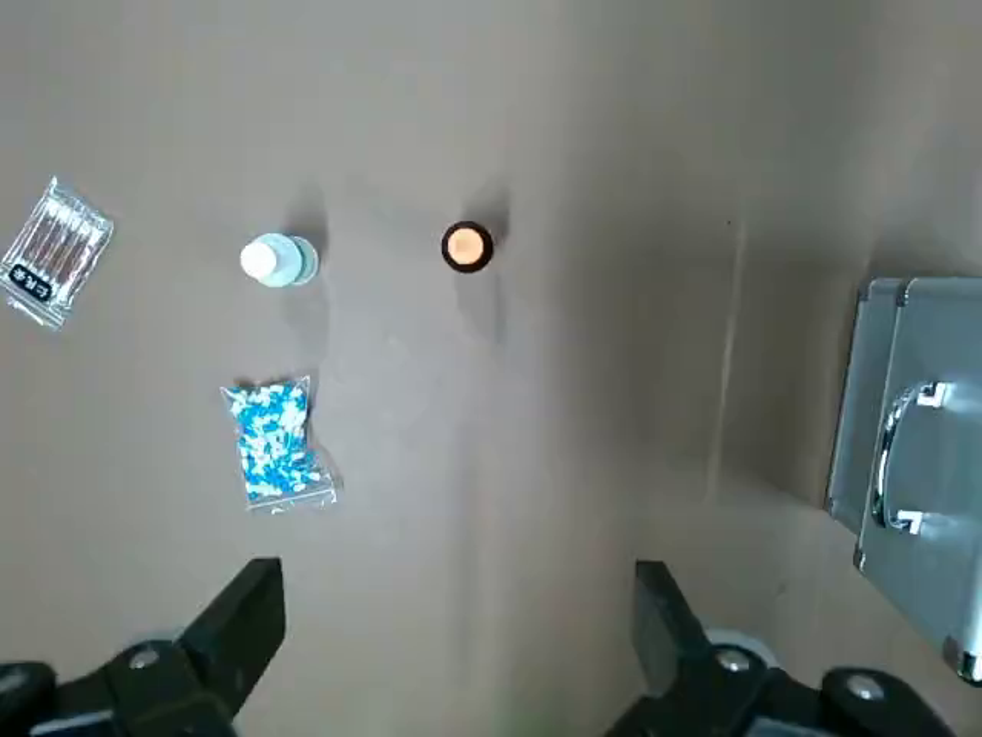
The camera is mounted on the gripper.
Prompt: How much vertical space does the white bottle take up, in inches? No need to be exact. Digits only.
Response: 4

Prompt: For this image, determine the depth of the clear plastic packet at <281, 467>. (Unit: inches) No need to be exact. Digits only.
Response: 24

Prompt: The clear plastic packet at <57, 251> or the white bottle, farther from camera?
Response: clear plastic packet

